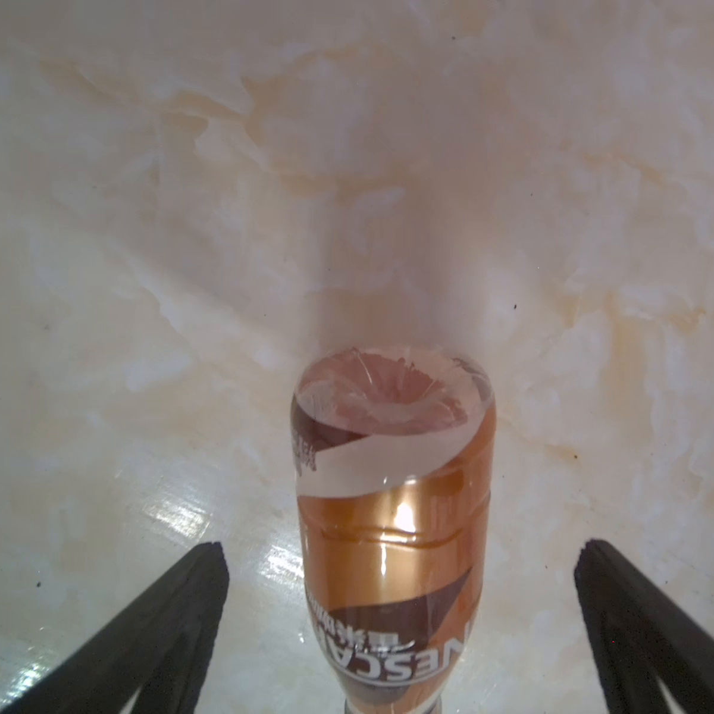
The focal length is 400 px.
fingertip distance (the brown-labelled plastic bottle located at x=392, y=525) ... 1.0 centimeters
